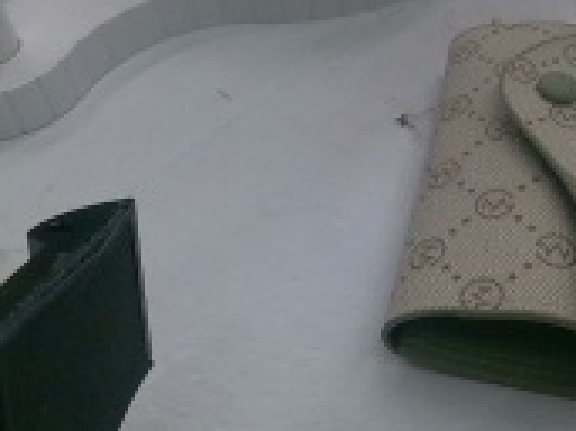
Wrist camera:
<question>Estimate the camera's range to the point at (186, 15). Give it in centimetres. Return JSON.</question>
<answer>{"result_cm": 25.5}</answer>
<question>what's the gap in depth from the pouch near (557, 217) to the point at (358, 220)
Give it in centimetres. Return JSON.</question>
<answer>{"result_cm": 4.2}</answer>
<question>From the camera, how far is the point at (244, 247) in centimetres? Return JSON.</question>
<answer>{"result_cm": 19.0}</answer>
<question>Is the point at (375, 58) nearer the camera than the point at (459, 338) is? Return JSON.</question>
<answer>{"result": false}</answer>
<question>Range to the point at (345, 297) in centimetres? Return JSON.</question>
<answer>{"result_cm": 17.6}</answer>
